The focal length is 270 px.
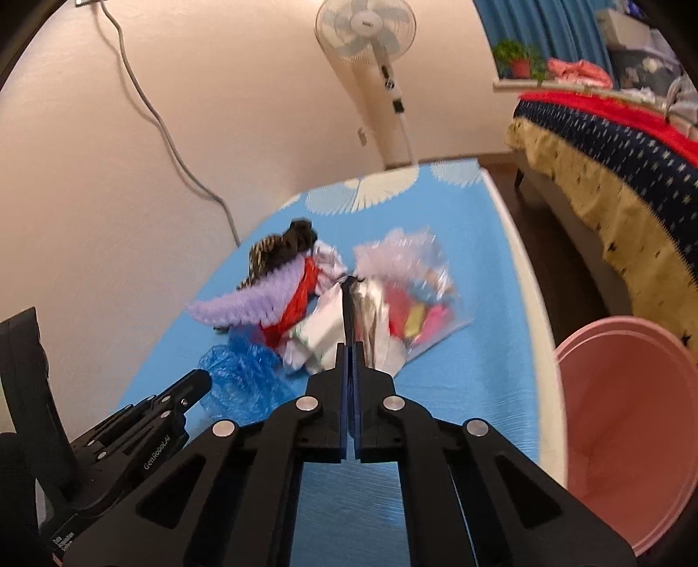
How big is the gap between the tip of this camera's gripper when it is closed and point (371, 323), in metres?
0.054

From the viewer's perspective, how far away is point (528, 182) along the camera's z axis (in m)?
1.030

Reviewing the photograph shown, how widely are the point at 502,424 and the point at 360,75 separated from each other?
1.605m

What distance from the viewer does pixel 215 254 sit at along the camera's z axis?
1.456ft

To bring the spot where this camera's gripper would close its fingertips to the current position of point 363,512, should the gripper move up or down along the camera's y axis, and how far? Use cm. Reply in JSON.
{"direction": "down", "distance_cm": 10.3}

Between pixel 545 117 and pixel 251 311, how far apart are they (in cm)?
81.7

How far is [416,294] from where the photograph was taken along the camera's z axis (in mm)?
205

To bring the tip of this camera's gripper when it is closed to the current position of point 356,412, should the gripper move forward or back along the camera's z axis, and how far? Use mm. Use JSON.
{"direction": "back", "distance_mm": 50}

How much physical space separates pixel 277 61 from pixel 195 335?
78.0cm

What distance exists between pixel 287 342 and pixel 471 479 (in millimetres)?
177

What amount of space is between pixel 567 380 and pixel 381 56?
1.342 metres

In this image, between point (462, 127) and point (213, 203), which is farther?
point (462, 127)

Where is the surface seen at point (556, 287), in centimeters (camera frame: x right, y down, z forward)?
(59.8, 0.1, 60.2)

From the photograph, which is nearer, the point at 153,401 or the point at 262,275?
the point at 153,401

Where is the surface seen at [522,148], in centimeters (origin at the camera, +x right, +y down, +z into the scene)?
(64.9, -51.5, 74.8)

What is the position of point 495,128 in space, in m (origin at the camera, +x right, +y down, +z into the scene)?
(0.817, -0.884, 1.136)

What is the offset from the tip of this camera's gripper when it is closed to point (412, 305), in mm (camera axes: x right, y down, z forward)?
(48, -22, 76)

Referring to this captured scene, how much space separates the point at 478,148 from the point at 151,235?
1562mm

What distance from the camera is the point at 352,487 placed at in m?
0.138

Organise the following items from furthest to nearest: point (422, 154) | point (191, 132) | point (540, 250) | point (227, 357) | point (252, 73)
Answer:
point (422, 154)
point (540, 250)
point (252, 73)
point (191, 132)
point (227, 357)

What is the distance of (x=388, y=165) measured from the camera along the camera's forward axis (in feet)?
4.844

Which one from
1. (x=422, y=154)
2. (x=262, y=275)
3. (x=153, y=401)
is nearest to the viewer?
(x=153, y=401)

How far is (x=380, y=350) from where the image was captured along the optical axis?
0.177m

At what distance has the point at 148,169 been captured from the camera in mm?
301

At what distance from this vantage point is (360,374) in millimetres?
98

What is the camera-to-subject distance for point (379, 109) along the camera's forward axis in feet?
4.124

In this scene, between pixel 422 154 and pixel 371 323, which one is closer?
pixel 371 323
